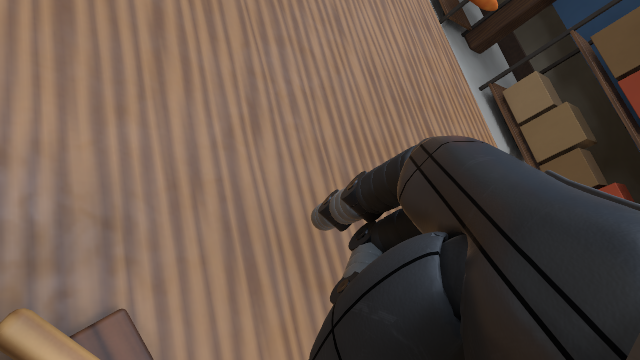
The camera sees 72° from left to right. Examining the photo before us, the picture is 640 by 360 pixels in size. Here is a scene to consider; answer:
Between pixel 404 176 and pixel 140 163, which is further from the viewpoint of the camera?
pixel 140 163

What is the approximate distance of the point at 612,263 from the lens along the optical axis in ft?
0.179

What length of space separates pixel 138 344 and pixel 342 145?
38.4 cm

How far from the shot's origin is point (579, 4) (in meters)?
4.190

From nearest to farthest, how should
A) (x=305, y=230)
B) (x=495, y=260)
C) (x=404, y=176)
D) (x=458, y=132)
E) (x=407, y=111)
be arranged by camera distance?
(x=495, y=260) → (x=404, y=176) → (x=305, y=230) → (x=407, y=111) → (x=458, y=132)

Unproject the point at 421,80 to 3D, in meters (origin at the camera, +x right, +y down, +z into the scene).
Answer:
(0.209, -0.205, 0.909)

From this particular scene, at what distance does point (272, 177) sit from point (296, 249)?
0.087 metres

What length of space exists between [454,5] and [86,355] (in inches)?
164.22

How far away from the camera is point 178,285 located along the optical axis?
0.374 metres

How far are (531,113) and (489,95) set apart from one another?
1.473 feet

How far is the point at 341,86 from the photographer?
0.691 metres

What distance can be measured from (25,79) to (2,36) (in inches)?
1.68

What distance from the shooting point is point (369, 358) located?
0.251 feet

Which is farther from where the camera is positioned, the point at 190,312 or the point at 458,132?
the point at 458,132

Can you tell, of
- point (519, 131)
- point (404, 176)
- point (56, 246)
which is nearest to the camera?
point (404, 176)

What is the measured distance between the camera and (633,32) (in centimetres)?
293.7

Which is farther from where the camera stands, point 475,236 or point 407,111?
point 407,111

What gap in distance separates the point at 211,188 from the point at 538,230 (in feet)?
1.319

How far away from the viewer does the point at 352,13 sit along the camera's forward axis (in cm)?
83.5

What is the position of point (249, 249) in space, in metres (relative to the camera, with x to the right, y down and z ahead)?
(-0.070, 0.069, 0.438)

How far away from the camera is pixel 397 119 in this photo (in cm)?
76.5

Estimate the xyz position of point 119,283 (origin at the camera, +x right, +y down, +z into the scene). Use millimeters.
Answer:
(-156, 81, 343)

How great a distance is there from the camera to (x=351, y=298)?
0.270ft
